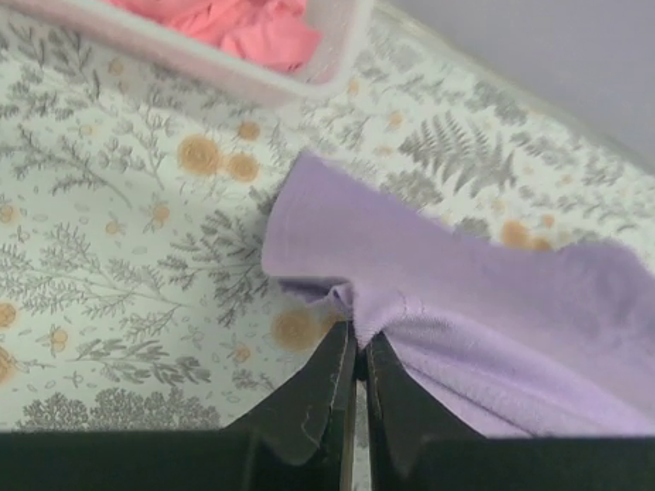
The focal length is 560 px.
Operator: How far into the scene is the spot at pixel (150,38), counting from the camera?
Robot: ~17.4 in
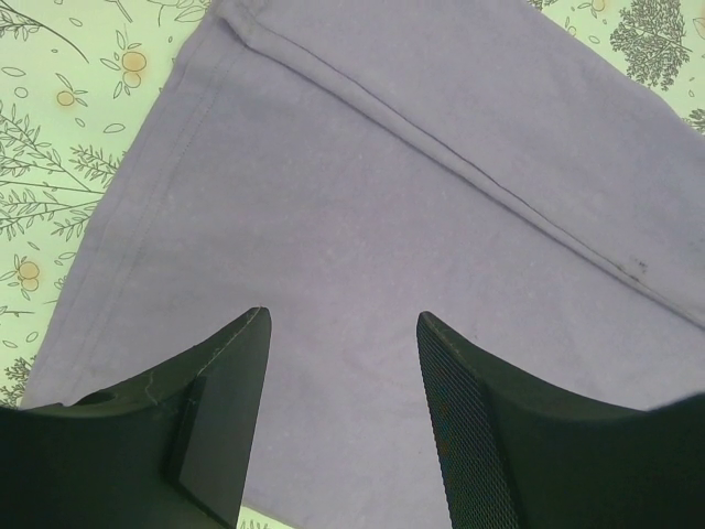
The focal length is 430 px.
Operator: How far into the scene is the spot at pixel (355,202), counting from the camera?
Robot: ~10.2 in
